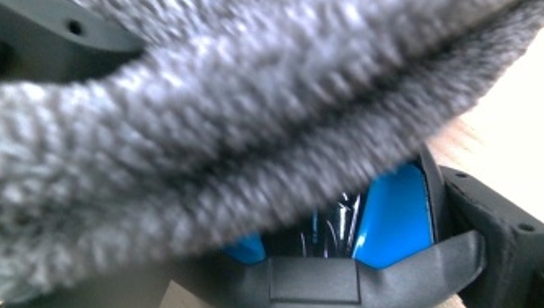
When you look at this photo, can you tell me which of the two, point x=506, y=152 or point x=302, y=237, is positioned farther away from the camera that took it?
Answer:
point x=506, y=152
distance from camera to point x=298, y=225?
Answer:
68 millimetres
please estimate depth for point x=515, y=195
Answer:
112 millimetres
Tell me the distance from the viewpoint to point x=541, y=102.
Answer:
133 millimetres
At what distance from the camera does point x=432, y=168 appear?
Answer:
76 millimetres
What's the camera depth reading for point x=221, y=256?
Answer:
63 millimetres
I want to know how far point x=506, y=152 is from point x=515, y=195.
Answer:
17 millimetres
